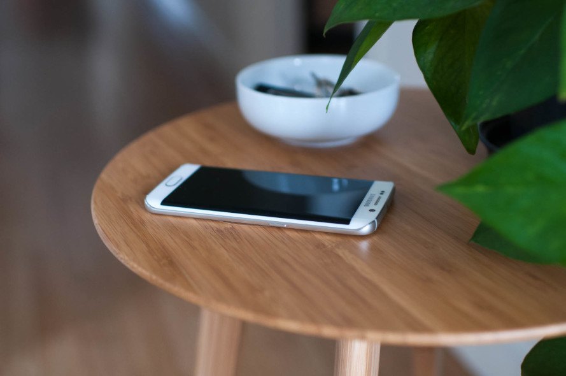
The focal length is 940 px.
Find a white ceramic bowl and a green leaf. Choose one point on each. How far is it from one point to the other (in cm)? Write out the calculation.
White ceramic bowl: pixel (313, 111), depth ≈ 65.3 cm
Green leaf: pixel (360, 50), depth ≈ 53.4 cm
Difference in the image plane ≈ 3.4 cm
Depth difference = 65.3 − 53.4 = 11.9 cm
Total distance = √(difference in the image plane² + depth difference²) = √(3.4² + 11.9²) = 12.4 cm
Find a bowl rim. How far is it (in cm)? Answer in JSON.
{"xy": [319, 56], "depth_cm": 75.0}
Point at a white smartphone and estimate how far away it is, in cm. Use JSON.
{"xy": [273, 199], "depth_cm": 58.7}
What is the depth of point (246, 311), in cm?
48.6
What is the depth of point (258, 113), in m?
0.669
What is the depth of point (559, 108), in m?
0.573
